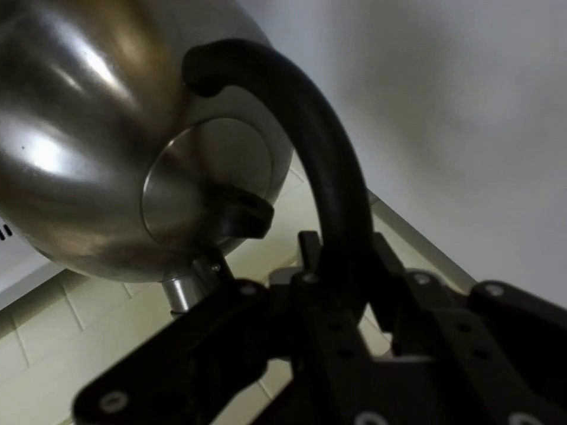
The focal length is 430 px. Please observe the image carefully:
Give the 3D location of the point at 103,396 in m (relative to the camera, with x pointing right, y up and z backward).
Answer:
(-0.034, -0.035, -0.081)

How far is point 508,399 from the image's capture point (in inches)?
2.99

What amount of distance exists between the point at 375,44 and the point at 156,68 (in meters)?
0.370

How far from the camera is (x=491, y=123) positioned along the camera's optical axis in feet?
1.396

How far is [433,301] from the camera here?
11.8 centimetres

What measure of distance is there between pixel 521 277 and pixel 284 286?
0.452m

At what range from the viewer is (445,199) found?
52.7 cm

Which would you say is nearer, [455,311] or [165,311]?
[455,311]

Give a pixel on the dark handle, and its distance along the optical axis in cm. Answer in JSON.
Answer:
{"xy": [318, 133], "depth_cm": 13.4}

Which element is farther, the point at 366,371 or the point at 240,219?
the point at 240,219

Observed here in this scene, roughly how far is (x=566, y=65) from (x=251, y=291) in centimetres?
34.9

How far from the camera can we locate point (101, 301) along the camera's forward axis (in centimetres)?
64.2

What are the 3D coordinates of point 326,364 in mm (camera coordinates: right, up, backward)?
(8, -30, -85)

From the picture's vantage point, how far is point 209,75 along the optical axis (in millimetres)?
167

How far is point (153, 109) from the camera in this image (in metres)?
0.184

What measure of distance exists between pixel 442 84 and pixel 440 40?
4.3cm

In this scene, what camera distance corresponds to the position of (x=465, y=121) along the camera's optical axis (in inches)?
17.67

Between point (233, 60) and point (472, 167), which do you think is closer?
point (233, 60)
